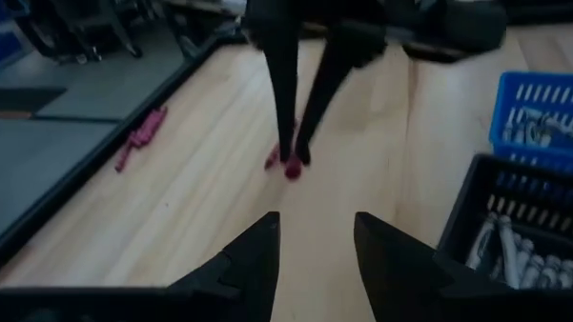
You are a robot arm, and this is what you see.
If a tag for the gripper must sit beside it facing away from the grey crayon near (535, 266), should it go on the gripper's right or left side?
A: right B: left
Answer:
B: left
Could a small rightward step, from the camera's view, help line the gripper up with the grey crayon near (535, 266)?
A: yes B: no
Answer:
A: yes
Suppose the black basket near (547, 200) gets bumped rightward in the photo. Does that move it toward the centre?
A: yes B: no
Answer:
B: no
